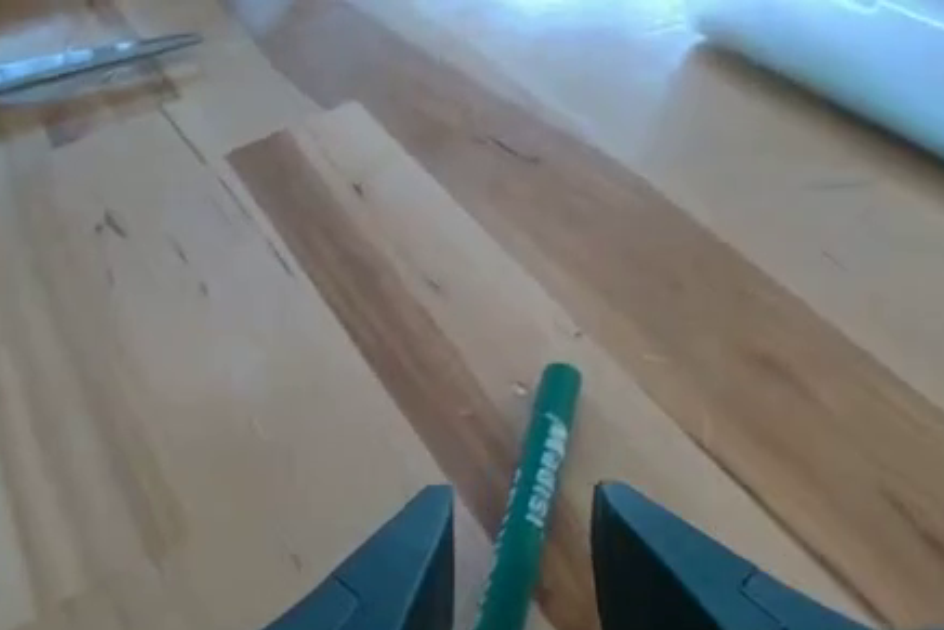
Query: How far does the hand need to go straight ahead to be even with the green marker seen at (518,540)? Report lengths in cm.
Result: Around 1.1 cm to go.
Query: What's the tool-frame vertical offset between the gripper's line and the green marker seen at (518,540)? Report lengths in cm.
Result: Moving 1.1 cm down aligns it.
